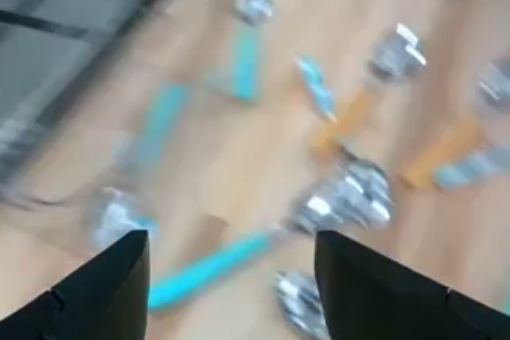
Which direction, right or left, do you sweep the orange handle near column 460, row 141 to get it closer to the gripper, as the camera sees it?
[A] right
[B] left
[B] left
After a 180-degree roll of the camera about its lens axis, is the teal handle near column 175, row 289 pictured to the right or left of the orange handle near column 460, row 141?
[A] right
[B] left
[A] right
